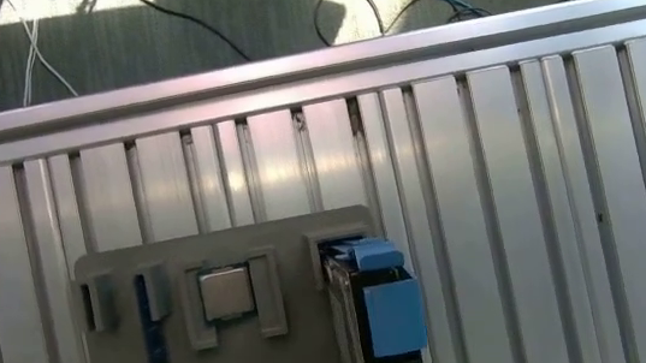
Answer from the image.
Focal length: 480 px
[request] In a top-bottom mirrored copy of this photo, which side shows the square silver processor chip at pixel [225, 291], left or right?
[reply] Left.
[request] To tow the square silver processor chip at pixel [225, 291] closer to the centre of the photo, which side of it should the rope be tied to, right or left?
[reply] Right.
